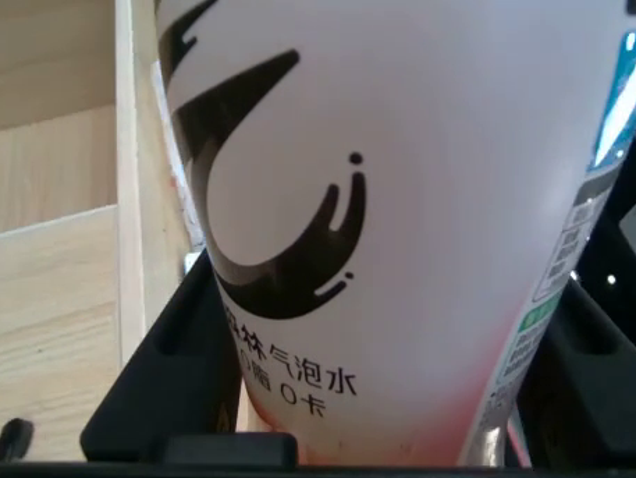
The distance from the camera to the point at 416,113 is 0.05 m.
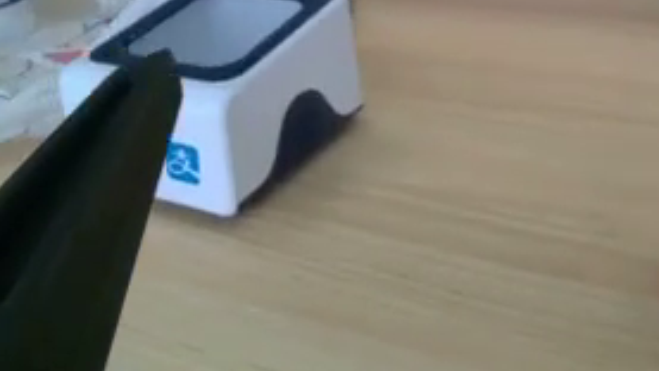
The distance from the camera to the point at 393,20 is 0.53 m.
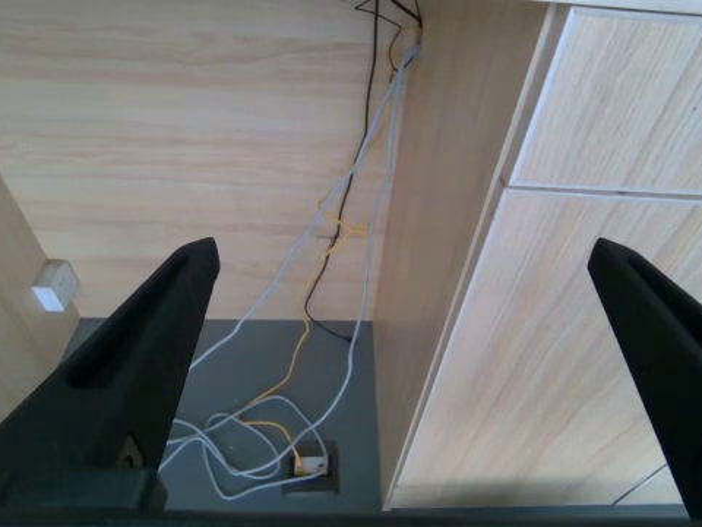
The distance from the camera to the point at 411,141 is 0.72 m.
